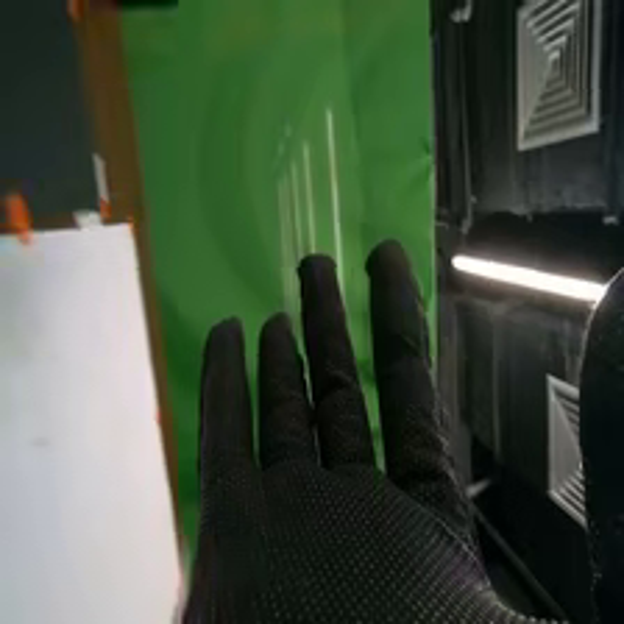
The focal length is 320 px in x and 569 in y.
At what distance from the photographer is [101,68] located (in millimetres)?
377

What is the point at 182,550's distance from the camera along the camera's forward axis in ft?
1.465

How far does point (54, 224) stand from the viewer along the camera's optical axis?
10.15 inches

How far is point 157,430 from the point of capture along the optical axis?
1.356 ft

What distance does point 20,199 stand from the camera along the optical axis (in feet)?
0.742

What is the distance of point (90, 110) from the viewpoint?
33.8 cm

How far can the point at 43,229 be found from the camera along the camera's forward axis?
0.244m

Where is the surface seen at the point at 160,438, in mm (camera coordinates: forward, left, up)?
(417, 206, -97)

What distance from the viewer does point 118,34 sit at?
1.453 ft

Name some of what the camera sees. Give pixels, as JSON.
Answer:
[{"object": "bright strip light", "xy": [530, 277]}]
